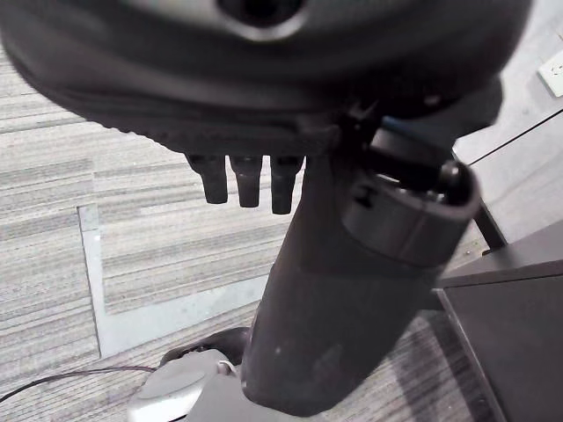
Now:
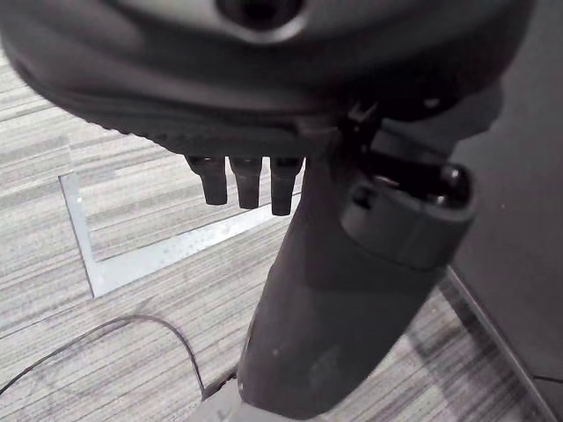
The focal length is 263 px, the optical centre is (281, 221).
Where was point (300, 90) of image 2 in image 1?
on the gripper
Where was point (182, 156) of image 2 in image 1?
moved
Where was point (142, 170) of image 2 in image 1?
moved
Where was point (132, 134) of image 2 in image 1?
on the gripper
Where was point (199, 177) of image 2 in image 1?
moved
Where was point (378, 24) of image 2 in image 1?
on the gripper
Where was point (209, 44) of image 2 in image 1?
on the gripper
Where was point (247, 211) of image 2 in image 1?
moved
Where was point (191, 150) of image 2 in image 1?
on the gripper
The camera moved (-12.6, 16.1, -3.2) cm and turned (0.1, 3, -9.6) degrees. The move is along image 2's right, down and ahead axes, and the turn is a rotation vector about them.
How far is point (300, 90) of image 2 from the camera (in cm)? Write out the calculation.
In image 1: it moves with the camera, so can't triangulate
Depth ≈ 4.8 cm
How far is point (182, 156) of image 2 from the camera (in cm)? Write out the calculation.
In image 1: it moved, so can't triangulate
Depth ≈ 5.7 cm
